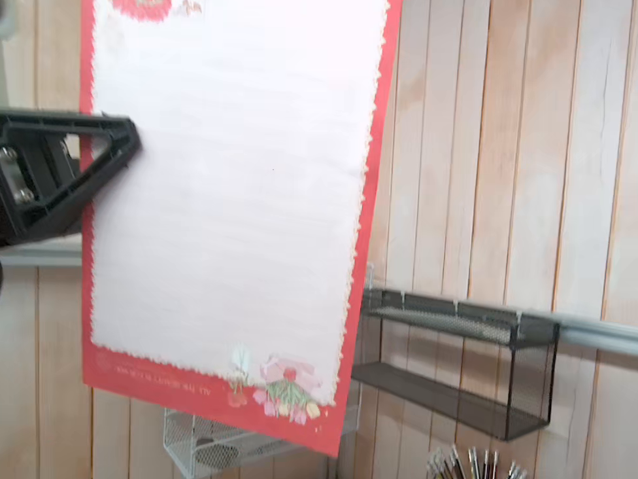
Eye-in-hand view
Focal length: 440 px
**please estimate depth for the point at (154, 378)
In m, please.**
0.27

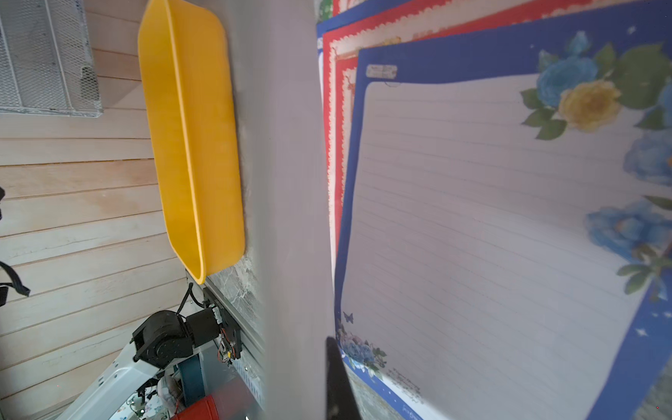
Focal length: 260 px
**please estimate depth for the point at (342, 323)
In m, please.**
0.25

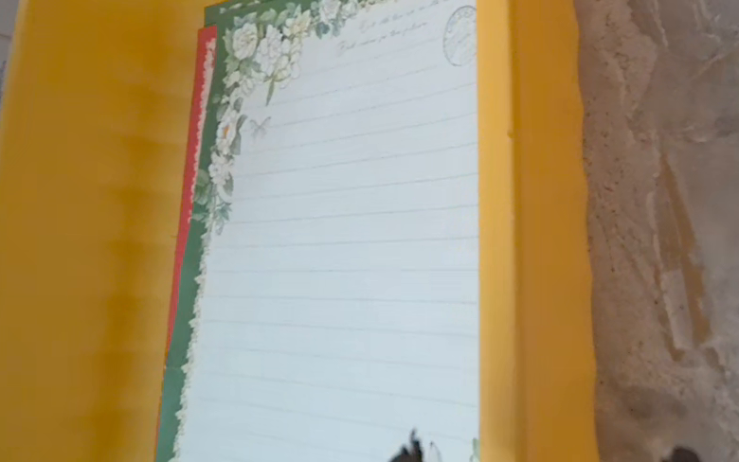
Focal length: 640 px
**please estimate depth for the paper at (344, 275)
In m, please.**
0.24

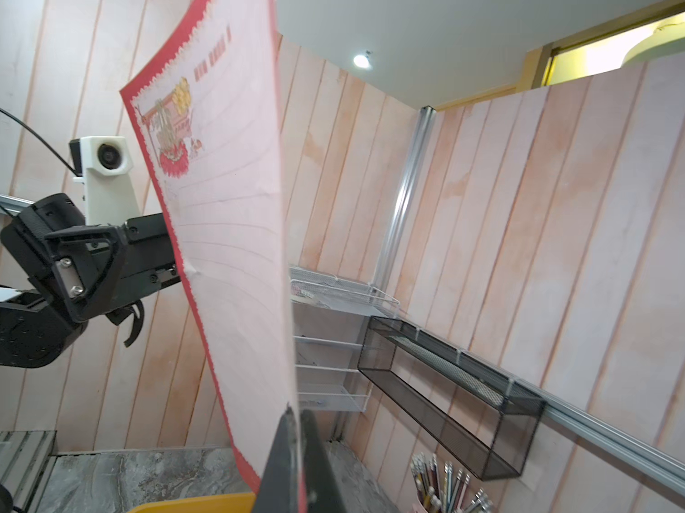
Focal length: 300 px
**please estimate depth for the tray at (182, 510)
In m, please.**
0.45

